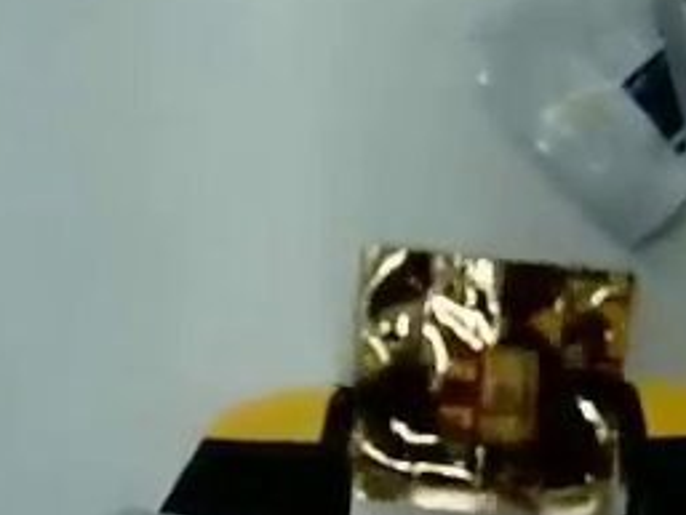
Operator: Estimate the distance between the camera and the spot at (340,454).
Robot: about 9.1 cm
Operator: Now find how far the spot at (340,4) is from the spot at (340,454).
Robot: about 10.7 cm
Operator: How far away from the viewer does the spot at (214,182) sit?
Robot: about 14.4 cm
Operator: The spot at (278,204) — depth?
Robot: about 13.9 cm
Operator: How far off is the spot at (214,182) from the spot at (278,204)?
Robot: about 1.9 cm
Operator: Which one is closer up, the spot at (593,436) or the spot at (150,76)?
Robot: the spot at (593,436)
